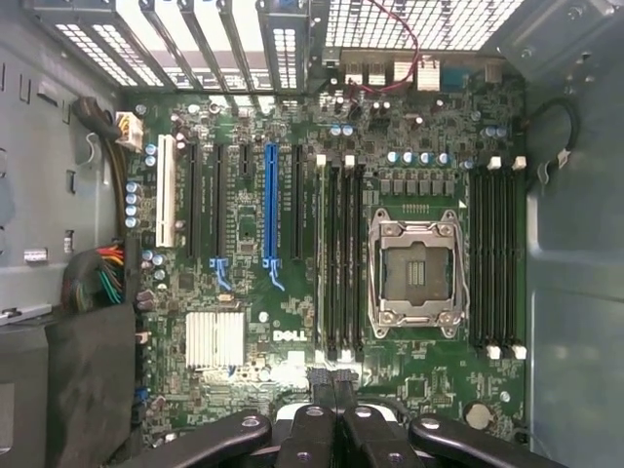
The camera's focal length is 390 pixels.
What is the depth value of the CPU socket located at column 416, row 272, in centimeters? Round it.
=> About 31 cm
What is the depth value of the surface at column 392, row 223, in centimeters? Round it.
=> About 31 cm
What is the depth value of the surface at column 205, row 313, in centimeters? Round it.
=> About 30 cm
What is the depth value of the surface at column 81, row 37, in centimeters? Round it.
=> About 23 cm
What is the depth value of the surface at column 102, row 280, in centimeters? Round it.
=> About 27 cm
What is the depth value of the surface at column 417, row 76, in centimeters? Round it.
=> About 29 cm
